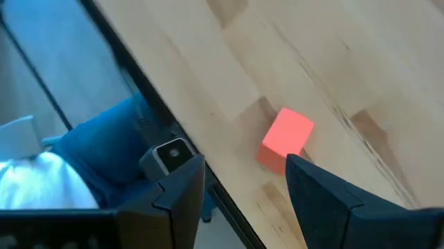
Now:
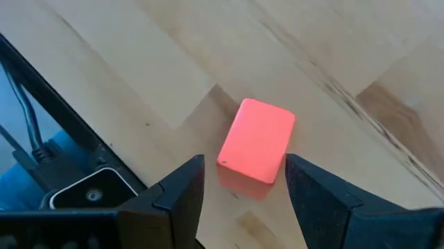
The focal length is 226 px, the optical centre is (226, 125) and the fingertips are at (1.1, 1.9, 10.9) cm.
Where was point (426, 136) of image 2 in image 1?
[389, 148]
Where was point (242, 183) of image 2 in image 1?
[270, 160]
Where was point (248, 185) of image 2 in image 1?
[274, 161]
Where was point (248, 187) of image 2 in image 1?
[273, 163]
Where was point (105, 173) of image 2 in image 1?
[178, 142]
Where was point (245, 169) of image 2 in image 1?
[279, 151]
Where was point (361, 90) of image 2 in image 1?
[354, 113]
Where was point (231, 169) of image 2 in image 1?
[271, 150]
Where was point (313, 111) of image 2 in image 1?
[323, 122]
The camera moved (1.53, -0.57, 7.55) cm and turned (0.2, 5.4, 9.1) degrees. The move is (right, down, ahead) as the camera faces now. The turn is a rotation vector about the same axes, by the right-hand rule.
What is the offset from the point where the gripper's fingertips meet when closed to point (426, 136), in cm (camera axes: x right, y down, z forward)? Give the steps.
In image 1: (389, 148)
Lens distortion: small
Without the rotation = (389, 148) rotated by (-0.2, -5.4, -9.1) degrees = (360, 124)
Disparity in x = 360 - 426 = -66 px
Pixels from centre = 360 - 226 = 134 px
Depth = (focal length · move right - pixels from centre · move ahead) / disparity = (226 · 1.53 - 134 · 7.55) / (-66) = (345.78 - 1011.7) / (-66) = -665.92 / (-66) = 10.1 cm
Right of the camera ≈ 9.1 cm
Down from the camera ≈ 0.5 cm
Offset = (right, down, depth) - fingertips = (9.1, 0.5, 10.1) - (1.1, 1.9, 10.9) = (8.0, -1.4, -0.8) cm
Would the fingertips close on that exact spot? no
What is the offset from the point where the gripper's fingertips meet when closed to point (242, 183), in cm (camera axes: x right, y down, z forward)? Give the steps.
In image 1: (270, 160)
Lens distortion: small
Without the rotation = (270, 160) rotated by (-0.2, -5.4, -9.1) degrees = (253, 155)
Disparity in y = 155 - 183 = -28 px
Pixels from centre = 155 - 125 = 30 px
Depth = (focal length · move down - pixels from centre · move ahead) / disparity = (226 · (-0.57) - 30 · 7.55) / (-28) = (-128.82 - 226.5) / (-28) = -355.32 / (-28) = 12.7 cm
Right of the camera = (x - centre x) · depth / focal length = (242 - 226) · 12.7 / 226 = 0.9 cm
Down from the camera = (y - centre y) · depth / focal length = (183 - 125) · 12.7 / 226 = 3.3 cm
Offset = (right, down, depth) - fingertips = (0.9, 3.3, 12.7) - (1.1, 1.9, 10.9) = (-0.2, 1.4, 1.8) cm
Would the fingertips close on that exact spot? no
